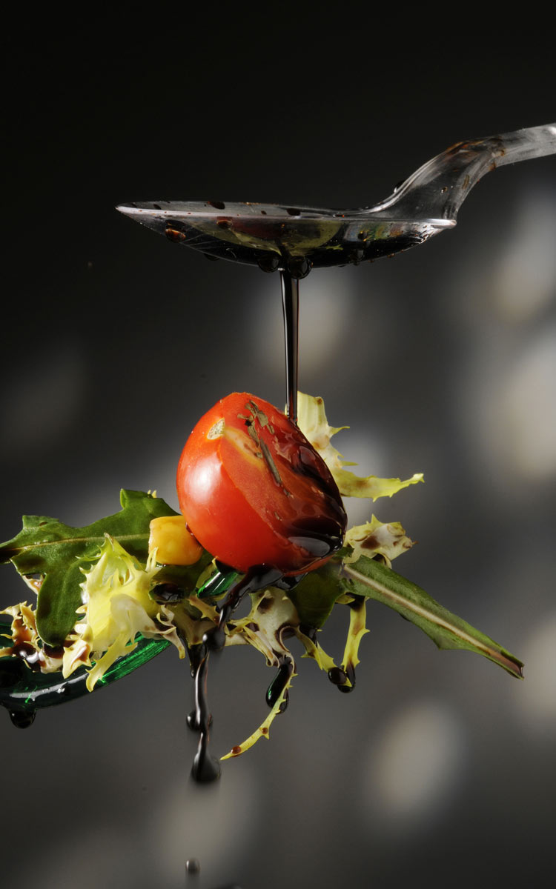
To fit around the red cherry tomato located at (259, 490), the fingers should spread 2.3 cm.
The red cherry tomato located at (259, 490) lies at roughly 22.1 cm from the camera.
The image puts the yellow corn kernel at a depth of 22.8 cm.
